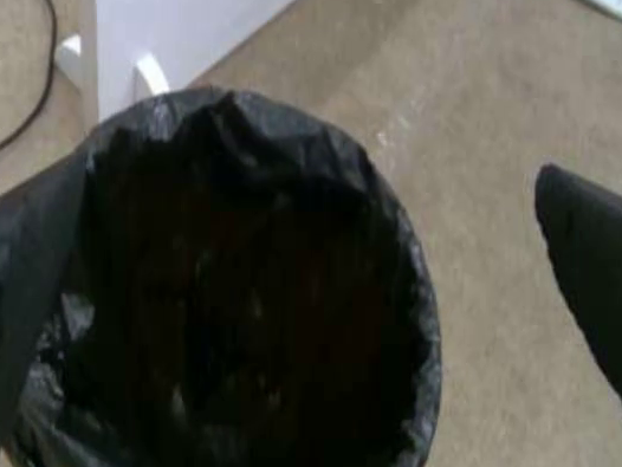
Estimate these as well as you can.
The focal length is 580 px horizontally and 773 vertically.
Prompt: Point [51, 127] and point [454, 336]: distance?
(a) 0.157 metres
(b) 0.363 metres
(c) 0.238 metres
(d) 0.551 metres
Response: (d)

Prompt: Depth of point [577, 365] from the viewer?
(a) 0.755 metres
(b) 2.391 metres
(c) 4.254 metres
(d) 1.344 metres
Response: (a)

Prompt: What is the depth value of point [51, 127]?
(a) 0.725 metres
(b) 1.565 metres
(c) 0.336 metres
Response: (a)

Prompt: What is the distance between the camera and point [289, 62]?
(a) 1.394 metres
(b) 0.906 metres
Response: (b)

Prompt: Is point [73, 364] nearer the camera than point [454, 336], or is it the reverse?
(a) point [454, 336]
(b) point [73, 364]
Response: (b)

